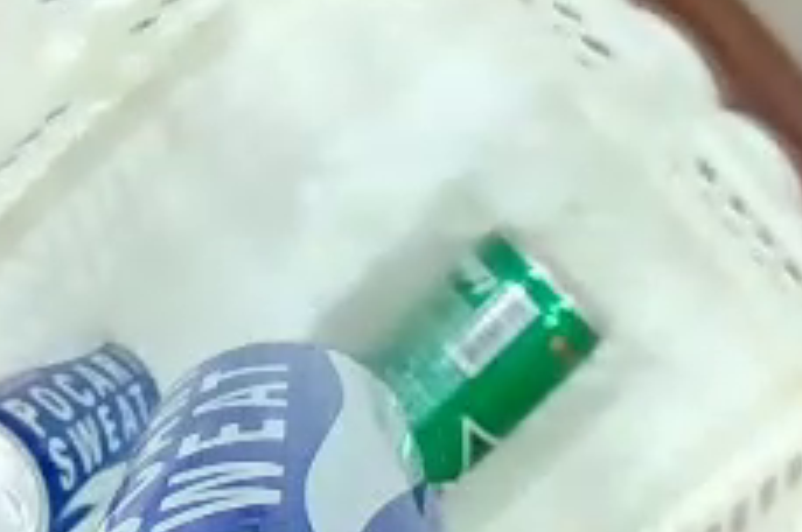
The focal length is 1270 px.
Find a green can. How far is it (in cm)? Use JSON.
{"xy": [478, 355], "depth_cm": 38.2}
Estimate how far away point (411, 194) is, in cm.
42.9
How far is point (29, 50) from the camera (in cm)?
30.9
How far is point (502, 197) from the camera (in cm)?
42.5
